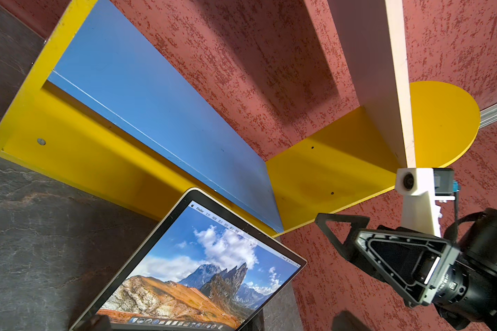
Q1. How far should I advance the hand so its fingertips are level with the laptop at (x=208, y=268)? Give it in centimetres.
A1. That'd be 16.3 centimetres.

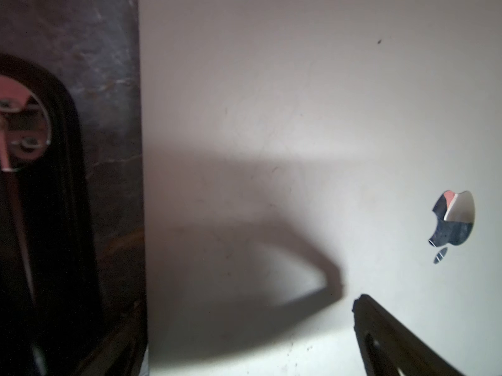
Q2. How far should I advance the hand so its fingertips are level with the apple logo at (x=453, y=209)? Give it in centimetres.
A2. That'd be 3.4 centimetres.

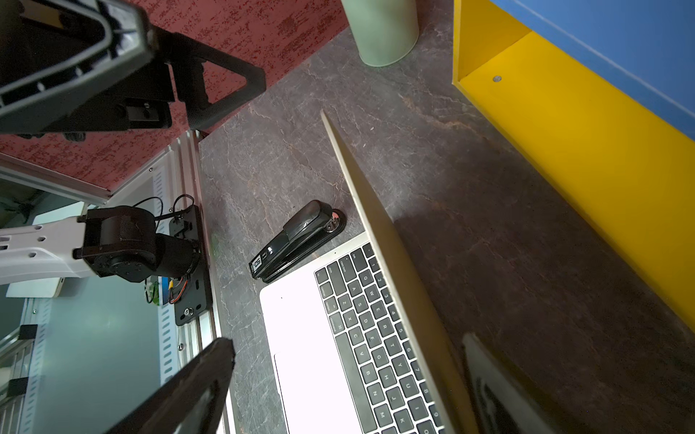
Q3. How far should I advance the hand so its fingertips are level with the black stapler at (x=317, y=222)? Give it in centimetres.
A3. That'd be 21.0 centimetres.

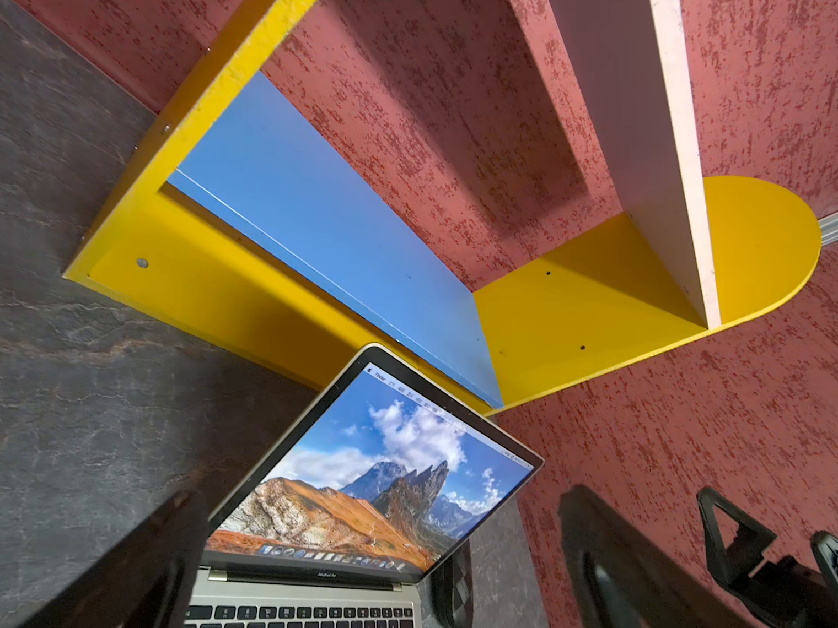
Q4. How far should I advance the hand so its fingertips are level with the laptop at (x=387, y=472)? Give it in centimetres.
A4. That'd be 14.6 centimetres.

